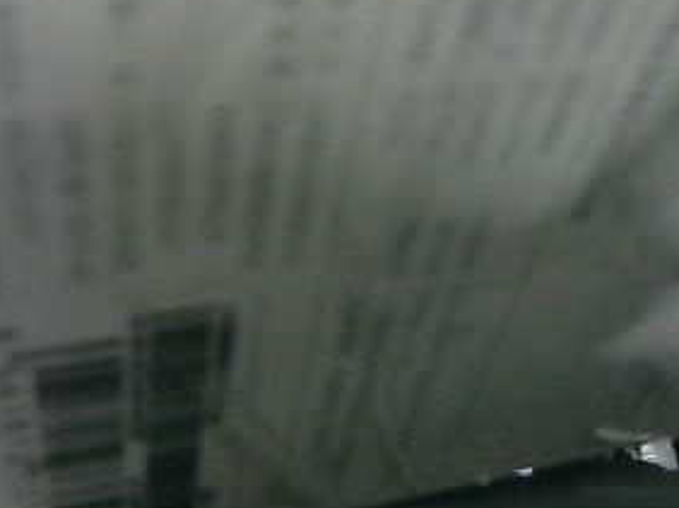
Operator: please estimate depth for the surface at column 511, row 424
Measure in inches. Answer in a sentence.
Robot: Relative to the camera, the surface at column 511, row 424 sits at a depth of 4.3 inches.
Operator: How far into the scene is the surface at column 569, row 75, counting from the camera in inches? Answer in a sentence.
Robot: The distance from the camera to the surface at column 569, row 75 is 2.9 inches.
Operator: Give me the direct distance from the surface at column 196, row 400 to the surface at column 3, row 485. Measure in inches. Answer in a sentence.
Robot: The surface at column 3, row 485 lies at a distance from the surface at column 196, row 400 of about 0.7 inches.
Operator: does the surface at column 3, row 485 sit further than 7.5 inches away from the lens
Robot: nope
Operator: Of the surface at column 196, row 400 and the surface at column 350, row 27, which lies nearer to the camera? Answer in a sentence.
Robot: Looking at the surface at column 196, row 400 and the surface at column 350, row 27, what sits nearer the lens is the surface at column 350, row 27.
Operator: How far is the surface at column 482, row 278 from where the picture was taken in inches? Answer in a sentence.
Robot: The depth at the surface at column 482, row 278 is 3.5 inches.
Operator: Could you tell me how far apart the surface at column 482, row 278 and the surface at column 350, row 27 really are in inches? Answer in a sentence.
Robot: The segment joining the surface at column 482, row 278 and the surface at column 350, row 27 has a length of 1.2 inches.
